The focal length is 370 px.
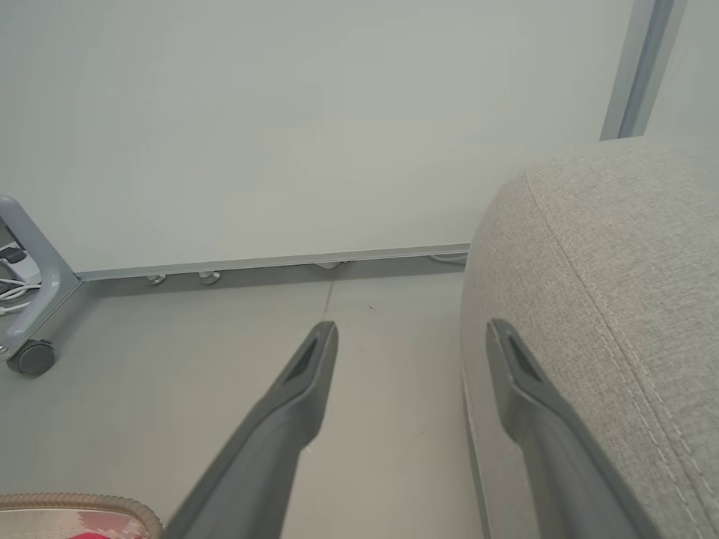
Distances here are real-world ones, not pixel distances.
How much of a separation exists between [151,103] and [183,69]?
2.71 inches

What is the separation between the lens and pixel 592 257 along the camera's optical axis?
179mm

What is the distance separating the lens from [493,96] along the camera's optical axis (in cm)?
48.2

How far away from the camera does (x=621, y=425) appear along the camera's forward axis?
128 mm

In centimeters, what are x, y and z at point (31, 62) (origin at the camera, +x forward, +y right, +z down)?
(48.3, -40.1, -25.4)

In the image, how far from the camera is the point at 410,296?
24.88 inches

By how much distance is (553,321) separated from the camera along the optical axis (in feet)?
0.590

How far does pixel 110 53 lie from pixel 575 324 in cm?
58.2

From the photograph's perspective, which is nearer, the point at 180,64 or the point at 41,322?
the point at 180,64

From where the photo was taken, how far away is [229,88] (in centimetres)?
49.6

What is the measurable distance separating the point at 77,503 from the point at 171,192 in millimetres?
426

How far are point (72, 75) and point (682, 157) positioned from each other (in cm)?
65.4

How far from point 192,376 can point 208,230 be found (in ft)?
0.768

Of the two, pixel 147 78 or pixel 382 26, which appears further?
pixel 147 78

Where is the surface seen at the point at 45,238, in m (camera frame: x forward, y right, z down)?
(0.664, -0.518, -0.051)

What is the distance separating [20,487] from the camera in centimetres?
48.4

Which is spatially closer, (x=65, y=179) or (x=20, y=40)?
(x=20, y=40)

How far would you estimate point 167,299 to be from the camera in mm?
731

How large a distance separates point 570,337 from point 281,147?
0.483 metres

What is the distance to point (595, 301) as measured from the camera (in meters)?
0.163

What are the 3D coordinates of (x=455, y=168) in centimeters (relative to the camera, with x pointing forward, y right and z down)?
(55.6, 14.7, -15.4)
